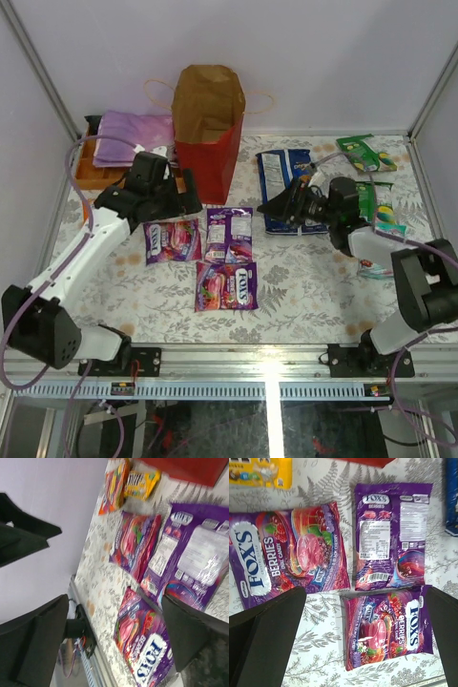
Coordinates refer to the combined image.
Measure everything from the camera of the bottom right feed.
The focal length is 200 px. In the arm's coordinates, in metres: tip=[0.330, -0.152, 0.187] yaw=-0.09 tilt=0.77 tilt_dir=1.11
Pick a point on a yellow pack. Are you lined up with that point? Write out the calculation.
Yellow pack: at (247, 461)
Spot straight below the gripper: (330, 560)
Error right in the image ≈ -0.098 m
Error up in the image ≈ 0.127 m
Image right, in the arm's axes = (cos(yaw), sin(yaw)) = (cos(-0.09), sin(-0.09)) = (0.996, -0.090)
Image up, in the arm's axes = (-sin(yaw), cos(yaw)) = (0.090, 0.996)
Move = error right · image right + error up · image up = -0.098 · (0.996, -0.090) + 0.127 · (0.090, 0.996) = (-0.086, 0.135) m
Target = tip + move = (0.330, -0.152) + (-0.086, 0.135) = (0.244, -0.017) m
Distance to move = √((-0.086)² + 0.135²) = 0.160 m
Lined up (within 0.02 m)? 0.160 ≥ 0.02, so no
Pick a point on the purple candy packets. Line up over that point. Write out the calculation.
Purple candy packets: at (390, 541)
Spot straight below the gripper: (330, 560)
Error right in the image ≈ 0.095 m
Error up in the image ≈ 0.027 m
Image right, in the arm's axes = (cos(yaw), sin(yaw)) = (cos(-0.09), sin(-0.09)) = (0.996, -0.090)
Image up, in the arm's axes = (-sin(yaw), cos(yaw)) = (0.090, 0.996)
Move = error right · image right + error up · image up = 0.095 · (0.996, -0.090) + 0.027 · (0.090, 0.996) = (0.097, 0.018) m
Target = tip + move = (0.330, -0.152) + (0.097, 0.018) = (0.427, -0.134) m
Distance to move = √(0.097² + 0.018²) = 0.099 m
Lined up already (within 0.02 m)? 0.099 ≥ 0.02, so no
